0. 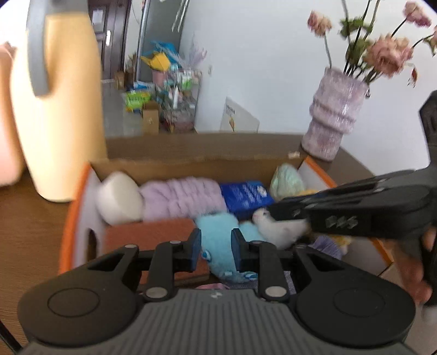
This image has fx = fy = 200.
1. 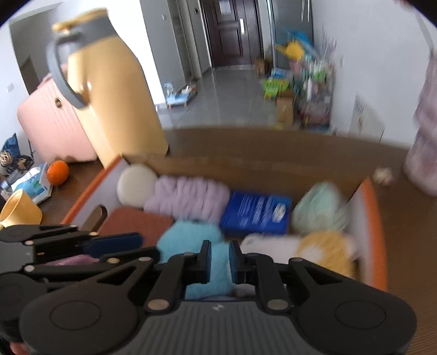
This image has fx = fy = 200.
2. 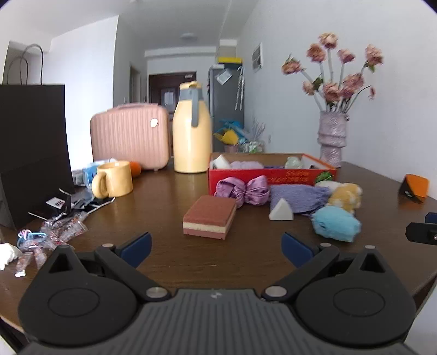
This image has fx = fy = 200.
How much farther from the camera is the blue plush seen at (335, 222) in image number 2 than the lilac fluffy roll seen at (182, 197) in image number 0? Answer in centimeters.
4.1
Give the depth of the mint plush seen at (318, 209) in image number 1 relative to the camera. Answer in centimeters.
17.4
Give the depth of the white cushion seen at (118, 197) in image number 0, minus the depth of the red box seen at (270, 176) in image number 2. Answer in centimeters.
-24.8
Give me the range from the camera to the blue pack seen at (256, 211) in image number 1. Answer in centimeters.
21.7
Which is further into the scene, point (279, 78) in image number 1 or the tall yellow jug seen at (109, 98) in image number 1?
point (279, 78) in image number 1
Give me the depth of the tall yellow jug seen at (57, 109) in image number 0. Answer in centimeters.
16.2
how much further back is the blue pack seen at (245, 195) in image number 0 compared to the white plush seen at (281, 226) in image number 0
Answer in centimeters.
5.5
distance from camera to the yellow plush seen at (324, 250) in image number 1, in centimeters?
13.9
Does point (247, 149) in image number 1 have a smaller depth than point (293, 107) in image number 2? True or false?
true
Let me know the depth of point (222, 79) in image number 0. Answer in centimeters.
136.6
